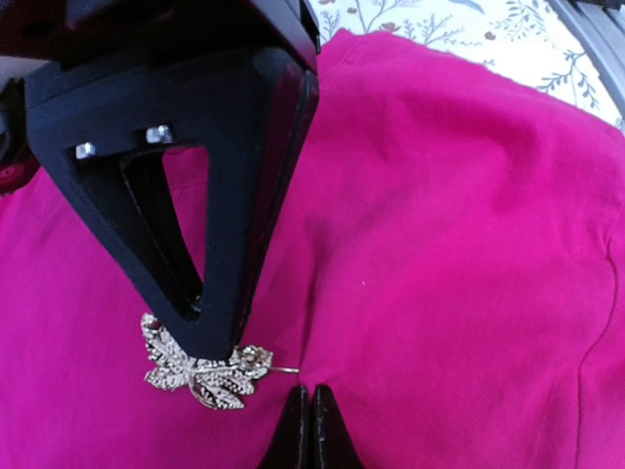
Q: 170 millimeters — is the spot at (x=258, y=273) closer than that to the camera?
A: Yes
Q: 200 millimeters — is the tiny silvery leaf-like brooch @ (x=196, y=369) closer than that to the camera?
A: Yes
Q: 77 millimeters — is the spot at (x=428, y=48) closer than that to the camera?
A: No
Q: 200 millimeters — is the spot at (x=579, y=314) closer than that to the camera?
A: Yes
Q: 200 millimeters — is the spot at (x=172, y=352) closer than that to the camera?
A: Yes
